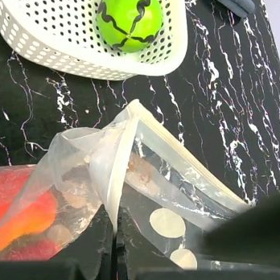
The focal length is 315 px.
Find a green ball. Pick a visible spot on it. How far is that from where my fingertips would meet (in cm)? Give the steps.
Where the fingertips would meet: at (117, 214), depth ≈ 14.9 cm
Green ball: at (130, 16), depth ≈ 37.1 cm
Forward = object depth - fingertip depth = 37.1 - 14.9 = 22.2 cm
Right of the fingertips ≈ 1.2 cm
Down from the fingertips ≈ -20.6 cm
Total distance = √(forward² + right² + down²) = √(22.2² + 1.2² + (-20.6)²) = 30.3 cm
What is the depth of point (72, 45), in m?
0.299
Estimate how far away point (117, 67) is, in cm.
32.6
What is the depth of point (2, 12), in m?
0.298
